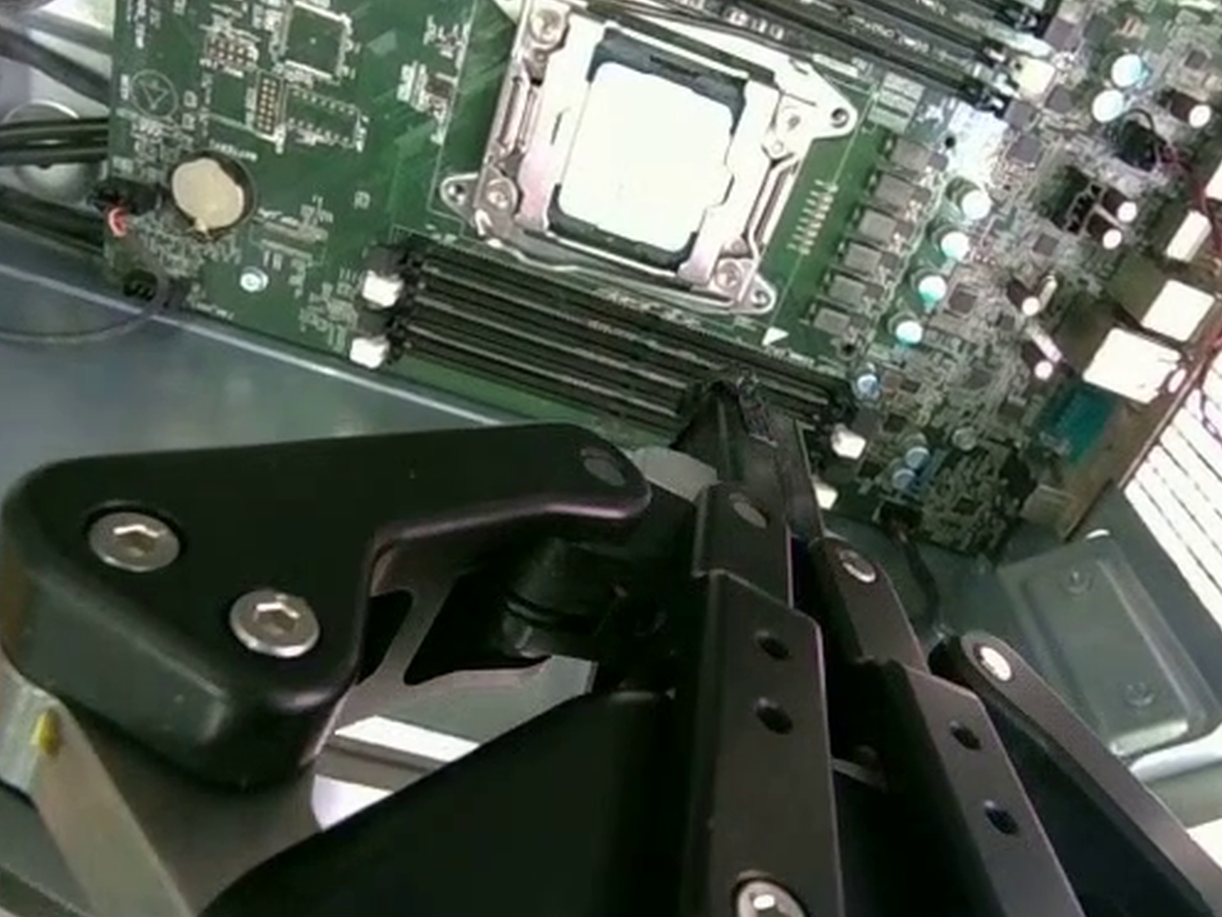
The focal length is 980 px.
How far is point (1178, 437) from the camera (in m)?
0.28
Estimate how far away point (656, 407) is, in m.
0.32
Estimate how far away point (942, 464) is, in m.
0.33
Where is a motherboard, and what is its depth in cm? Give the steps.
Position in the image: (530, 171)
Edges: (112, 240), (1149, 240)
Apparent size = 1149 − 112 = 1037 px
Physical size ≈ 31.1 cm
Distance from the camera = focal length × physical size ÷ apparent size = 980 × 31.1 ÷ 1037 = 29.4 cm
